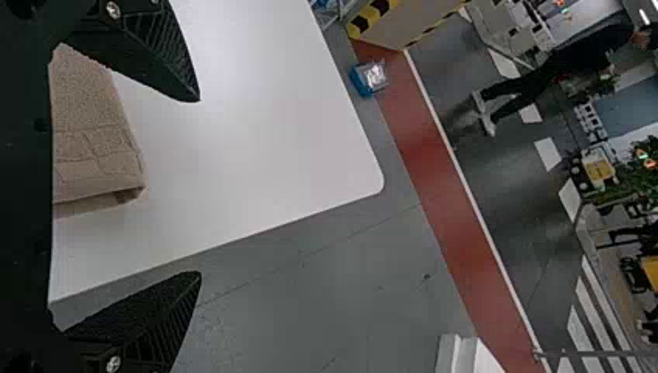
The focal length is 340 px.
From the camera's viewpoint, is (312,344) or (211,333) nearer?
(211,333)

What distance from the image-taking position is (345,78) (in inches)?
87.51

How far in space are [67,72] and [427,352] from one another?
1942mm

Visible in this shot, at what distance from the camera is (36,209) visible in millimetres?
87

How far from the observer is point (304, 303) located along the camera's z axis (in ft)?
4.495

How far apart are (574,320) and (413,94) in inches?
125.25

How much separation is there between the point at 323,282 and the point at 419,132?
1686 mm

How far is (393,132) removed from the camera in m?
2.422

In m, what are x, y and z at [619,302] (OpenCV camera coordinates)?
(4.595, 1.882, 5.371)

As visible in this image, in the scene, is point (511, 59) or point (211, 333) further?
point (511, 59)

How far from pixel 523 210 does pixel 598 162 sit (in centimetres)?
462.8

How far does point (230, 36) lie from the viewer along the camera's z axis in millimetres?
470

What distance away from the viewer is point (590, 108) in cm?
1043.0

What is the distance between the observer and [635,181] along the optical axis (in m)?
7.043

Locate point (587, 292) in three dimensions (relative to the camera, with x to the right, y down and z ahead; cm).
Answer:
(346.1, 147.3, 456.0)

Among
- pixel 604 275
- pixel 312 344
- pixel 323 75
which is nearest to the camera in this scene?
pixel 323 75

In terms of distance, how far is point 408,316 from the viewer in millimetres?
1794

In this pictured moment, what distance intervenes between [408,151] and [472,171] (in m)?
1.105

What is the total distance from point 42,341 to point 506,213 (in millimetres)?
3897

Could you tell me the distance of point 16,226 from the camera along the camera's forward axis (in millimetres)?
83

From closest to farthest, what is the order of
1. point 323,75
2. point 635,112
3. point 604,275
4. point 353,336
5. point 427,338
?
point 323,75
point 353,336
point 427,338
point 604,275
point 635,112

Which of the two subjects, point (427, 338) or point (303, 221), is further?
point (427, 338)

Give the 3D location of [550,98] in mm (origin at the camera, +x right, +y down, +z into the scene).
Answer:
(6055, -2420, 9366)
